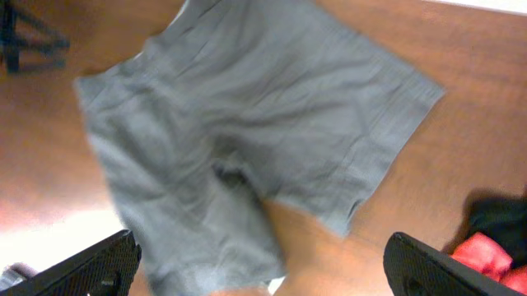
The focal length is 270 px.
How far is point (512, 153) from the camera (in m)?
0.38
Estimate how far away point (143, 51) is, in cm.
55.9
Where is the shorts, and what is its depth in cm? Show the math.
Pixel: (262, 107)
Opposite edges: (119, 213), (378, 46)
Size in pixels = √((378 - 119)² + (213 - 46)²) = 308 px
True size ≈ 56.4 cm
Depth = focal length · true size / size in pixels = 270 · 56.4 / 308 = 49.4 cm
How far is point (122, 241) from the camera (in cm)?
8.5
